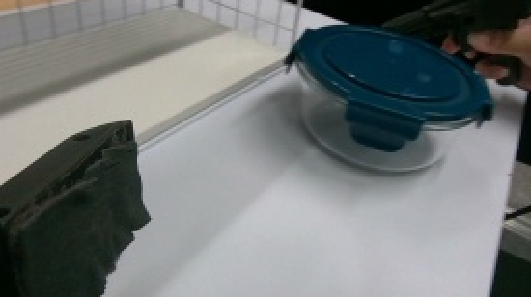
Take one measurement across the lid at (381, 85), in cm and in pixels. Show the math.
Physical span ≈ 13.2 cm
Opposite edges: (295, 43), (459, 124)
Apparent span = √((459 - 295)² + (124 - 43)²) = 183 px
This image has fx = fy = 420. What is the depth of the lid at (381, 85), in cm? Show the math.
Distance from the camera = focal length · physical span / apparent span = 420 · 13.2 / 183 = 30.3 cm
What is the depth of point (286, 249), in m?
0.241
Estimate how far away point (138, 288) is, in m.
0.204
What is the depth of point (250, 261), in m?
0.230
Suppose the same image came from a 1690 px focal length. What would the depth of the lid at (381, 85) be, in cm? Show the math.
Distance from the camera = focal length · physical span / apparent span = 1690 · 13.2 / 183 = 121.9 cm
